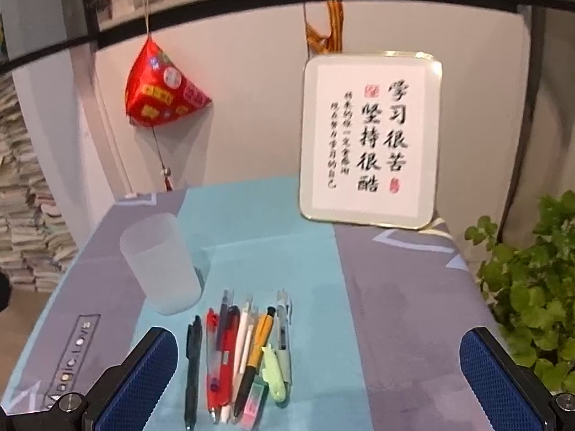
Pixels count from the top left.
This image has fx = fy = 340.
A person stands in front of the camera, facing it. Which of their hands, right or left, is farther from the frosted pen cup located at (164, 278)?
left
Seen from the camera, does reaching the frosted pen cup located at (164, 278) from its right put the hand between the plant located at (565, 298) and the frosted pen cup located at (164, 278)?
yes
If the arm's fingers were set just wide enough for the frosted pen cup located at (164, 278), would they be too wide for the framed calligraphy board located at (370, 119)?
no
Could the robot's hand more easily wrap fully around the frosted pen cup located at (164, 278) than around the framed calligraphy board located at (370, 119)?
yes
